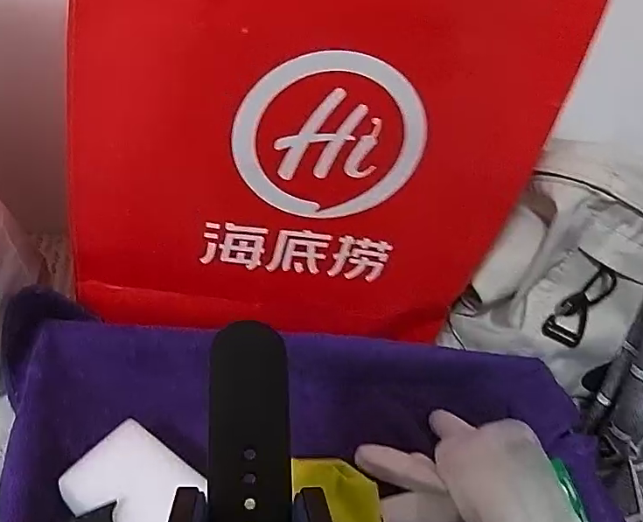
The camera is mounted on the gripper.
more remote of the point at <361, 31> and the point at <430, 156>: the point at <430, 156>
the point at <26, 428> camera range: 21.2 cm
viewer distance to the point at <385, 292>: 30.2 cm
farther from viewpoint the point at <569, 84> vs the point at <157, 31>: the point at <569, 84>
